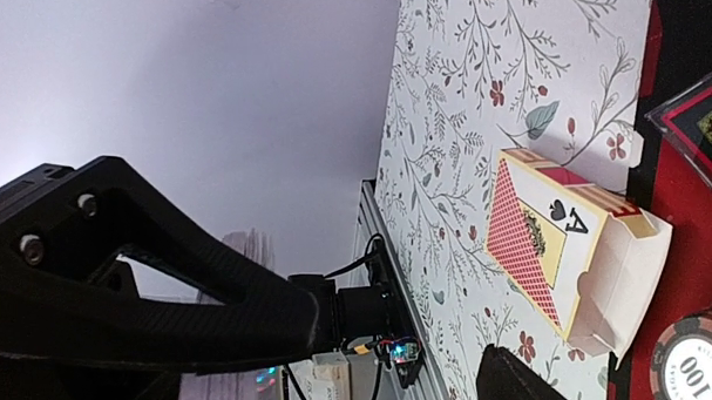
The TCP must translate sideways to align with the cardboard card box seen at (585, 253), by 98 mm to the right.
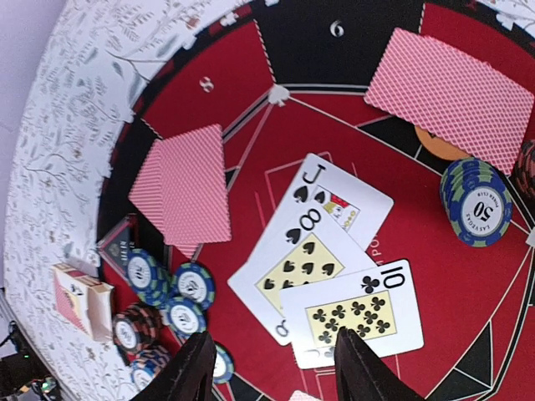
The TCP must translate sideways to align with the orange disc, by 105 mm to the right.
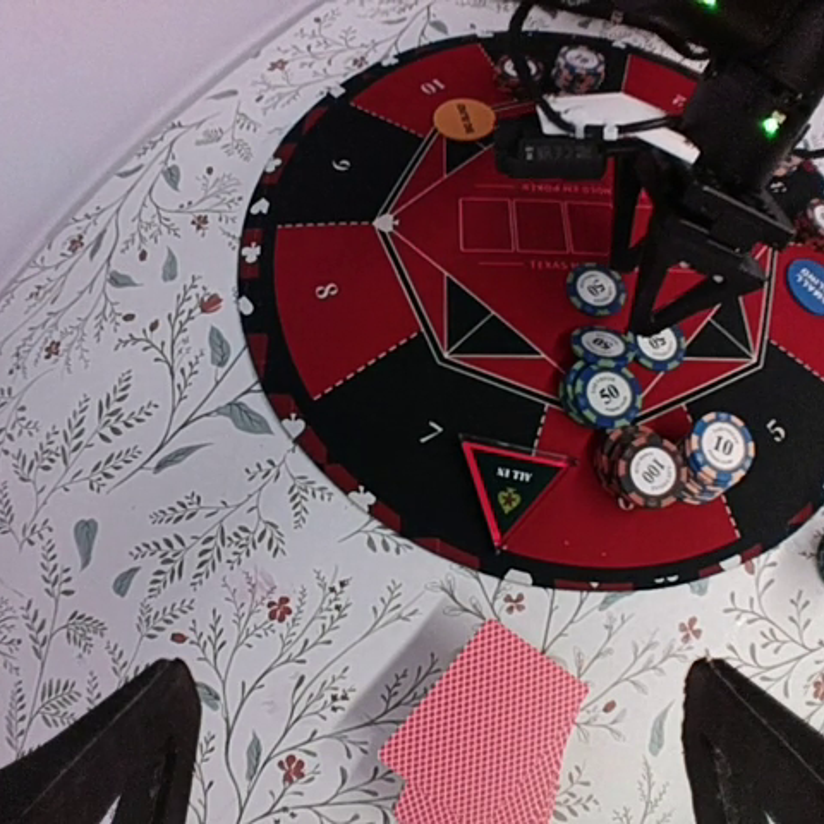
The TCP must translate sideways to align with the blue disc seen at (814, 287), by 277 mm to the right.
